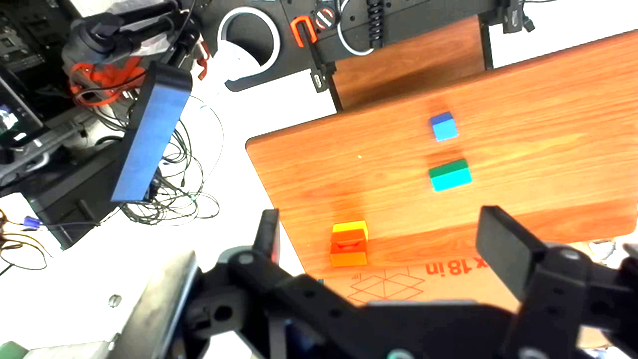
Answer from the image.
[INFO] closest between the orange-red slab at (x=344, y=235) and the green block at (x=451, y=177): the green block
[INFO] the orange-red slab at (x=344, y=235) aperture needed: 67 mm
